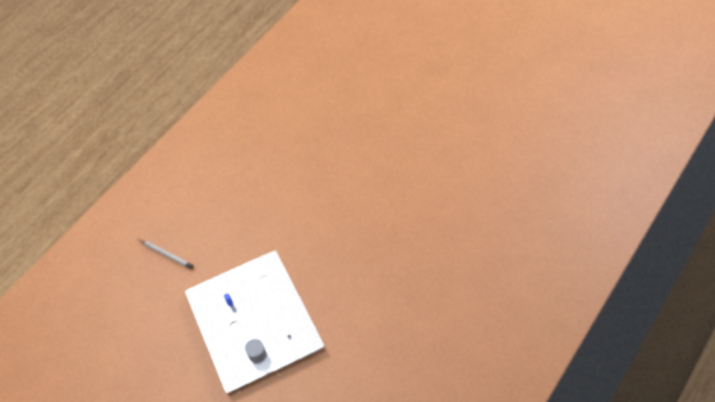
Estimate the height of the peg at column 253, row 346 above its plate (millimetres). approx. 20 mm
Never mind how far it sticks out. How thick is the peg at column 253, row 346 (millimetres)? approx. 26 mm
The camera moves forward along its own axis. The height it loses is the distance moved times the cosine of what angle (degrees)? approx. 39°
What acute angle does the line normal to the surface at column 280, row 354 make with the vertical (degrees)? approx. 0°
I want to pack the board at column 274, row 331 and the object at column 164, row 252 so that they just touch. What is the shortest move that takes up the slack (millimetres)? approx. 38 mm
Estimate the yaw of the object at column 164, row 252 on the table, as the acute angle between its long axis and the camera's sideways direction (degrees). approx. 32°
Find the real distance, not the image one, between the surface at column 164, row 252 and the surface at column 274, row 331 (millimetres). approx. 220 mm
